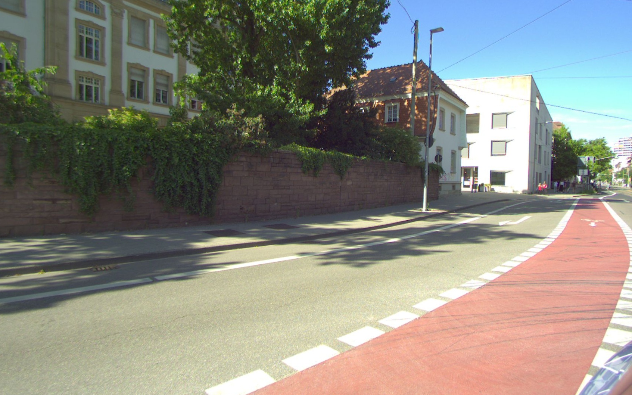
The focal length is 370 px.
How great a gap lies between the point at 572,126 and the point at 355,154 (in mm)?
67885

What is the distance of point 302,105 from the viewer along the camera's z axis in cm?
1585

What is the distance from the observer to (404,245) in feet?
30.1

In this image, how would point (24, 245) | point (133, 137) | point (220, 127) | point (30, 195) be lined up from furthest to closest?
point (220, 127), point (133, 137), point (30, 195), point (24, 245)

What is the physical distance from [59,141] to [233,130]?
4606mm

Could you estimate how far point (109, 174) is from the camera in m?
9.45

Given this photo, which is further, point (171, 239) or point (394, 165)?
point (394, 165)

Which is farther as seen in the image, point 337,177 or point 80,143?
point 337,177

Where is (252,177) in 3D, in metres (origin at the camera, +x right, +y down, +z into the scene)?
(-2.10, -0.63, 12.25)

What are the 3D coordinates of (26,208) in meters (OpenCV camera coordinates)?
(-6.67, 0.25, 8.57)

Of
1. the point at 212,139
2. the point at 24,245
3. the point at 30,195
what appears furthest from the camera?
the point at 212,139

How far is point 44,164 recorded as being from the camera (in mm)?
8608

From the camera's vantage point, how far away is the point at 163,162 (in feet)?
32.9

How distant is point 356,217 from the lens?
1407 centimetres

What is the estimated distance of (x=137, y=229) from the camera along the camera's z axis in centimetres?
990

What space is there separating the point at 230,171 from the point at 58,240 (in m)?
4.84

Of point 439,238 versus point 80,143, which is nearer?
point 80,143

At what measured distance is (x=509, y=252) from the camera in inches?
327

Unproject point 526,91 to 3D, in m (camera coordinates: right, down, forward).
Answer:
(24.84, -12.03, 43.30)

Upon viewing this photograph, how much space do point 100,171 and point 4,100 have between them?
2.62 metres

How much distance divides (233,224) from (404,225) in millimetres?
5990

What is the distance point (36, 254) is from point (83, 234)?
1.87m

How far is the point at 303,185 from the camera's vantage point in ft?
46.2
